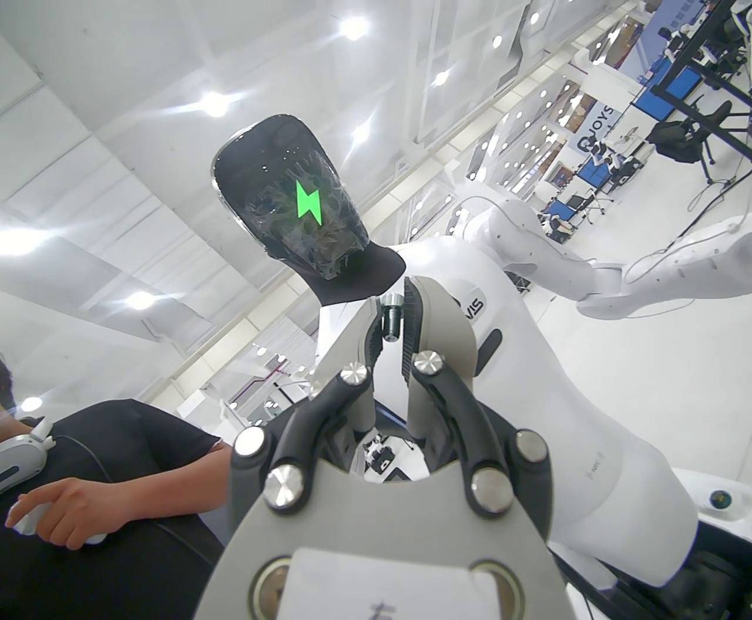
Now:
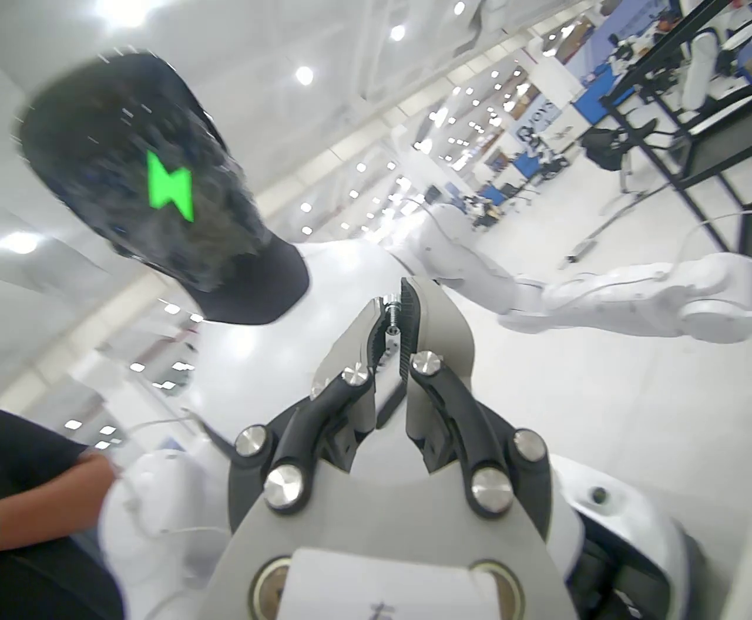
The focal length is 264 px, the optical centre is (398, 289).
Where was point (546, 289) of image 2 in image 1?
[625, 269]
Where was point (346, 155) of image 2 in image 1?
[405, 197]
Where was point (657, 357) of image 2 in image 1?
out of view
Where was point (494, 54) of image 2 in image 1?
[539, 75]
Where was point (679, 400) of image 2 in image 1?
out of view
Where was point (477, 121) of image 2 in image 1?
[532, 141]
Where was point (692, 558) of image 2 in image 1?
out of view
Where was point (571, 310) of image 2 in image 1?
[658, 279]
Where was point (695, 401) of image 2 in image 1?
out of view
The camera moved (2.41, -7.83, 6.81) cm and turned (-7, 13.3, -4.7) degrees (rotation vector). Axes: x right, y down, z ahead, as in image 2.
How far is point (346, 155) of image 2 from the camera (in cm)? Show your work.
Same point in image 1: (405, 197)
Lens distortion: small
With the camera's turn undone = (405, 197) rotated by (7, -13.3, 4.7) degrees = (351, 155)
Parallax in x = 351 - 346 = 5 px, too small to triangulate
Depth ≈ 403.5 cm
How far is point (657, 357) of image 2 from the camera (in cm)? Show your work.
Same point in image 1: out of view, so can't triangulate
Depth ≈ 116.4 cm
